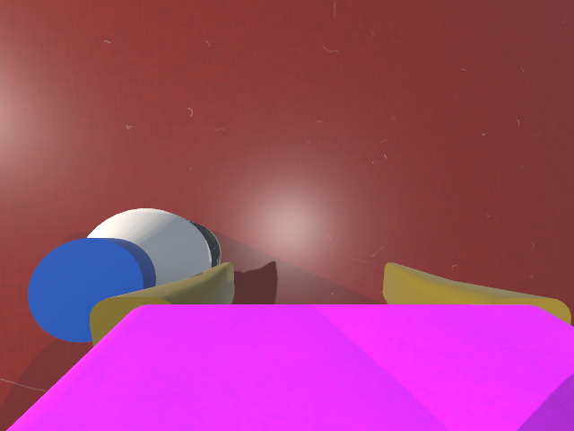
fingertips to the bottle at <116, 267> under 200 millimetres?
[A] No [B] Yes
B
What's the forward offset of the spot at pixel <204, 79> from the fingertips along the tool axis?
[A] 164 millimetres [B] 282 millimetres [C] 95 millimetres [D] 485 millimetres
A
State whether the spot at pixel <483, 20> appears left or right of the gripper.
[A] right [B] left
A
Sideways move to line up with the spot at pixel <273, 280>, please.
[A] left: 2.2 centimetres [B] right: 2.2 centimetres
A
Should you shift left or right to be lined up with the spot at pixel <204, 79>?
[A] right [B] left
B
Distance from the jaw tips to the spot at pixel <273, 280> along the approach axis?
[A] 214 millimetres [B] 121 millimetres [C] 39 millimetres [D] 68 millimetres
B
